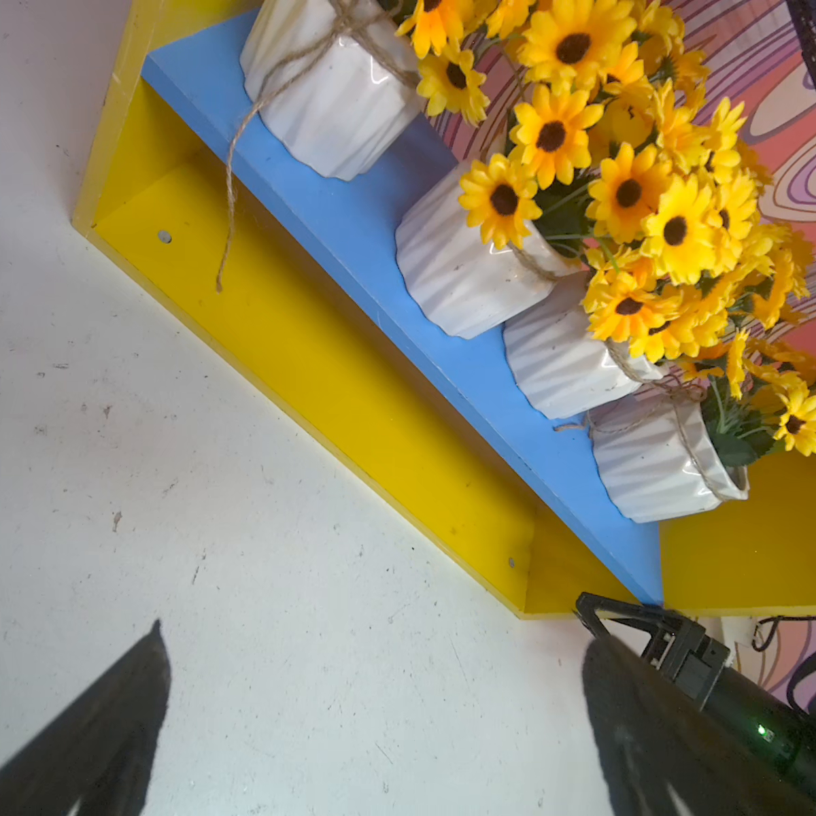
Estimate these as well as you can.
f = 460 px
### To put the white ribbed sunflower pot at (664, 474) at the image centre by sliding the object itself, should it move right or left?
Left

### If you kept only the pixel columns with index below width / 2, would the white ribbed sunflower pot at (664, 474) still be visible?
No

